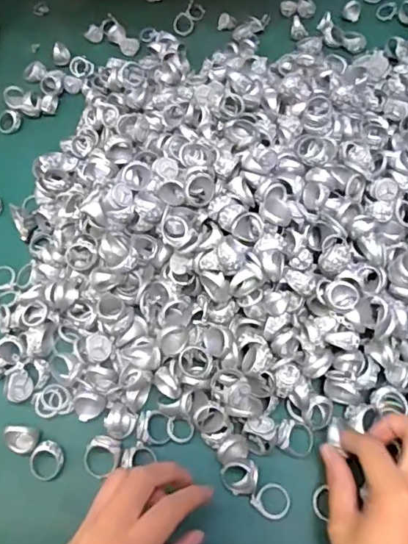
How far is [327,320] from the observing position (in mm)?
391

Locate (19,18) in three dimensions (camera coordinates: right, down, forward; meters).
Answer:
(-0.229, -0.313, 0.630)

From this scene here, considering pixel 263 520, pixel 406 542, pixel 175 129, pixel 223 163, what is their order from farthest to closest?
pixel 175 129, pixel 223 163, pixel 263 520, pixel 406 542

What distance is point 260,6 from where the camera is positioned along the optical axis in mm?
634

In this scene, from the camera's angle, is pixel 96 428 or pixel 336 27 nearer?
pixel 96 428

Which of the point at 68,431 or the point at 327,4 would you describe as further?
the point at 327,4

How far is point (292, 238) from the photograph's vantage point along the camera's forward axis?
1.329 feet

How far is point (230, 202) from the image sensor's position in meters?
0.409

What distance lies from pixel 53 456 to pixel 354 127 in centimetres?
36.0

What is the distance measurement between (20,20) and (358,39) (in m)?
0.408

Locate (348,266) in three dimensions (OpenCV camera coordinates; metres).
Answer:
(0.106, -0.005, 0.391)

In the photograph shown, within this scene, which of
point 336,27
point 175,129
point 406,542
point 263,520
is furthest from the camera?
point 336,27

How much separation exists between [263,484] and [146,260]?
0.189 metres

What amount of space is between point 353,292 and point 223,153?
0.502ft

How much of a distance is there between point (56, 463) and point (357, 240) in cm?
27.8

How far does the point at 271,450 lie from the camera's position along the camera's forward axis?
1.310 ft

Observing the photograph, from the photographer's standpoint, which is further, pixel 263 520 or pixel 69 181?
pixel 69 181

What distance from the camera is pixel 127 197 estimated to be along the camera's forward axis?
1.346 ft

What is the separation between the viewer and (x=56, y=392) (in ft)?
1.397

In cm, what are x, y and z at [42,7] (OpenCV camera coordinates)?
(-20.5, -33.4, 64.2)

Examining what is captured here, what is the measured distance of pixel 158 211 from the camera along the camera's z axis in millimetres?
409

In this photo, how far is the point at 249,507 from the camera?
384 mm
